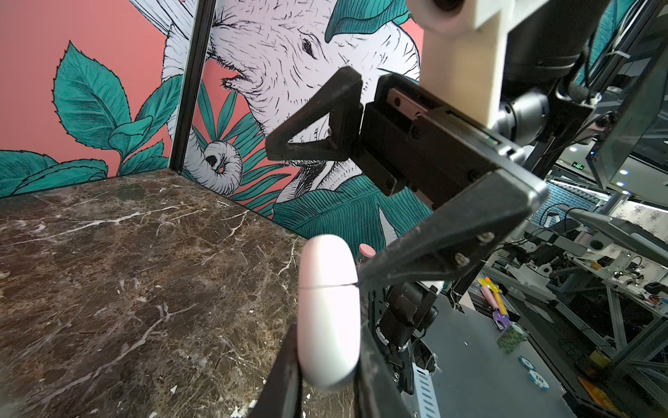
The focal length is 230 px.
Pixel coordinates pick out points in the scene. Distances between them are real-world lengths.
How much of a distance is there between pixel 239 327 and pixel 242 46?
70.8 centimetres

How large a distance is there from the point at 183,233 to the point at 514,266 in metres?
1.44

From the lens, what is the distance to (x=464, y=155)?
0.12 metres

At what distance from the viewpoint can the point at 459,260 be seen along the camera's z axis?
0.12 m

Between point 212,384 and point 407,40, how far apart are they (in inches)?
30.76

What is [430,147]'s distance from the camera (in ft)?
0.43

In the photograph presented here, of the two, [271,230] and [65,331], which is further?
[271,230]

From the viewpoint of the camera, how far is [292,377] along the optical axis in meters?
0.07

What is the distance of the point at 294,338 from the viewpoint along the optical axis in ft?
0.27

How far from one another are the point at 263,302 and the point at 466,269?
0.41m

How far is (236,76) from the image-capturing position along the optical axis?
0.72 metres

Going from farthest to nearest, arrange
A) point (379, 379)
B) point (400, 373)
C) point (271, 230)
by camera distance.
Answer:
1. point (271, 230)
2. point (400, 373)
3. point (379, 379)

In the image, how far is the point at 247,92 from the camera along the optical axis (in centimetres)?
73.0

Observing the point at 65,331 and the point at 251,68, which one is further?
the point at 251,68

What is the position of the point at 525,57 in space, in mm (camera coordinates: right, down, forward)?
(123, -83, 145)

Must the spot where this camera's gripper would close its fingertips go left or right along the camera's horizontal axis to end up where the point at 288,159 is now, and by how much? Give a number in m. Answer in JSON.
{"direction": "left", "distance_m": 0.026}

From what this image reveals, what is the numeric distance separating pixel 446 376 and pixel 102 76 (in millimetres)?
951

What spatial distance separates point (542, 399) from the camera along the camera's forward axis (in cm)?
53.5

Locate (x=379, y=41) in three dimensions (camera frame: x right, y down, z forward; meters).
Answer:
(0.141, -0.401, 0.629)

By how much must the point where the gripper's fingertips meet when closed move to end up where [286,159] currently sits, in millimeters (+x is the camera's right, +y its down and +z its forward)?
(-27, -78, 68)

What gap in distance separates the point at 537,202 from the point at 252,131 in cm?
76.8

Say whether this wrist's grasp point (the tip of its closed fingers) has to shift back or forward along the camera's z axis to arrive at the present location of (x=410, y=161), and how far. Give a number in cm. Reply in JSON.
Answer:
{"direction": "forward", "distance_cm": 6.5}

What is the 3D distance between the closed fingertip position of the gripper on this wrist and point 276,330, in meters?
0.36

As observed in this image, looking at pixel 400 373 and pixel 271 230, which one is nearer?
pixel 400 373

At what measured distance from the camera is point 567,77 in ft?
0.54

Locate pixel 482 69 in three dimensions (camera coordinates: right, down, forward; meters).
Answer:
(0.073, -0.058, 0.110)

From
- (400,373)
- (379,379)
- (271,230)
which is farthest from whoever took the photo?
(271,230)
